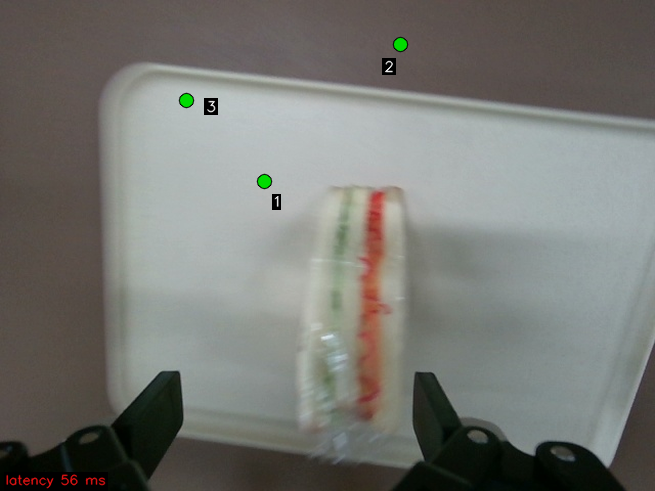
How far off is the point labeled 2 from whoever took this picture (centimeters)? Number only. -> 24.2
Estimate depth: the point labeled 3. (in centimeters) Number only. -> 25.8
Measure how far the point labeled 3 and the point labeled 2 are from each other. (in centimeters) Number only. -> 14.1
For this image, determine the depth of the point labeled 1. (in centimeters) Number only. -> 26.7
